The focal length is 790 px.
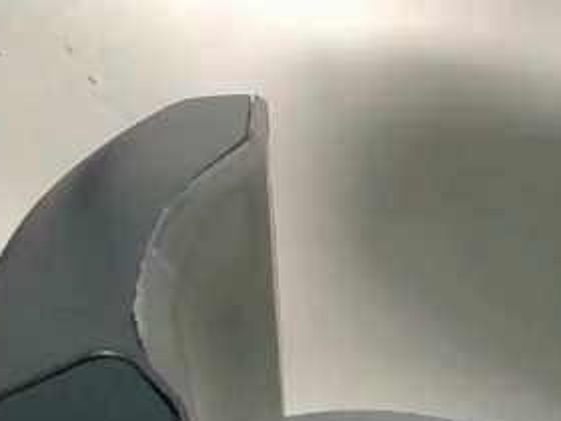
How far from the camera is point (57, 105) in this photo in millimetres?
260

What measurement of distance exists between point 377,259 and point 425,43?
0.259 feet

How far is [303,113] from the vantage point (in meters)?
0.239

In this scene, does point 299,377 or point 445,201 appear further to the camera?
point 299,377

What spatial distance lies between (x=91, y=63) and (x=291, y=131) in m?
0.068

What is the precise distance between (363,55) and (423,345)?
0.112 metres

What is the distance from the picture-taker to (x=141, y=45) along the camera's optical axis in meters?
0.239

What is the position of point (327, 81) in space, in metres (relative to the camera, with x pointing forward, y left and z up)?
(0.231, -0.014, 0.038)

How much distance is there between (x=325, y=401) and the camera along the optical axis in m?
0.310

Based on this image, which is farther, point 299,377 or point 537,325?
point 299,377

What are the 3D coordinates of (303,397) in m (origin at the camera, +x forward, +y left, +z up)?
(0.312, -0.009, -0.074)

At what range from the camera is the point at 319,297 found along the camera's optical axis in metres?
0.280

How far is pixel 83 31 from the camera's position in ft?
0.792

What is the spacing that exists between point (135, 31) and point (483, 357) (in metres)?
0.162

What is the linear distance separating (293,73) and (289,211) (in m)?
0.051

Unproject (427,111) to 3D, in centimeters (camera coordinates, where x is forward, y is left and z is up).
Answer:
(22.9, -4.3, 2.9)

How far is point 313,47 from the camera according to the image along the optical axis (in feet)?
0.741

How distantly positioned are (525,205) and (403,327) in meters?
0.066

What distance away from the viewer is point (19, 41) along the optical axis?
249 mm

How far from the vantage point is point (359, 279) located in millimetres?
271
